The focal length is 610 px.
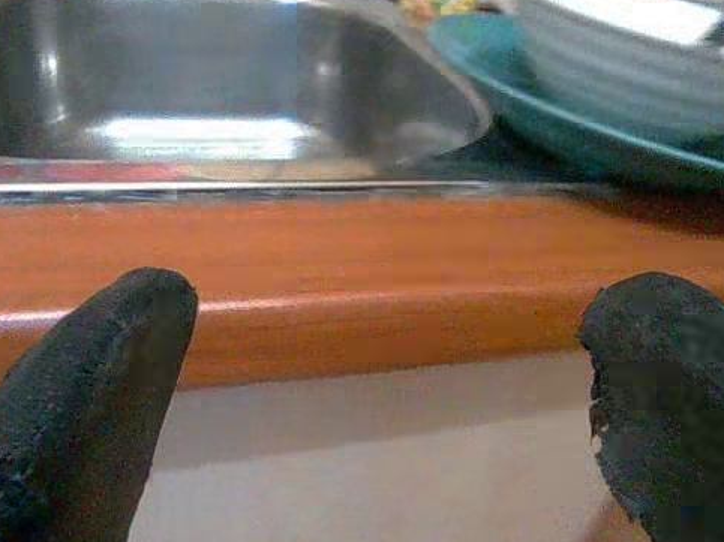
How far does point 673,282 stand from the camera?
0.092 m

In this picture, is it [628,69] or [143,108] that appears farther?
[143,108]

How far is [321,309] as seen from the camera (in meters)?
0.193

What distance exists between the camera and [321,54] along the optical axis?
1.868 feet

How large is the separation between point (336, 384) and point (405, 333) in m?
0.037

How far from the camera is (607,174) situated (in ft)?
0.887

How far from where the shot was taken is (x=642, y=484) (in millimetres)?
86

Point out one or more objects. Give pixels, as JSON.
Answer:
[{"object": "teal plate", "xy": [613, 132]}]

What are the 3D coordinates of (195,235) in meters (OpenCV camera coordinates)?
(-0.060, -0.013, 0.214)

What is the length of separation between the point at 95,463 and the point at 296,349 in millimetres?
121

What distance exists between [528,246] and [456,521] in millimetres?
172

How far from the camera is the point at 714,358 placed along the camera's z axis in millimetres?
74

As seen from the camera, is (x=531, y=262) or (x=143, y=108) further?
(x=143, y=108)

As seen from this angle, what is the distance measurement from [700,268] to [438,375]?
0.373 ft

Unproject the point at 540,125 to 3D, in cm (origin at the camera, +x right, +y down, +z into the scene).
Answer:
(7.8, -6.4, 26.3)

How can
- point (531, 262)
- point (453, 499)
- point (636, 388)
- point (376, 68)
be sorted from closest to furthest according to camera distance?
1. point (636, 388)
2. point (531, 262)
3. point (453, 499)
4. point (376, 68)

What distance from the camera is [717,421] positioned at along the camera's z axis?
7.1 centimetres

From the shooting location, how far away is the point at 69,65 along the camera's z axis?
1.707ft
